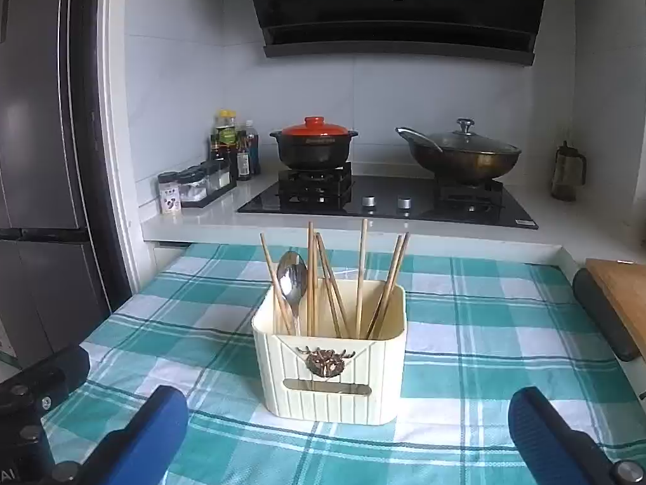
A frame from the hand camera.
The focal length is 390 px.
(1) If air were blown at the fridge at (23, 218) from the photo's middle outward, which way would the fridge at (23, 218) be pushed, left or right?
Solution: Left
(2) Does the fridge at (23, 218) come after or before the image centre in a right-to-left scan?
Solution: After
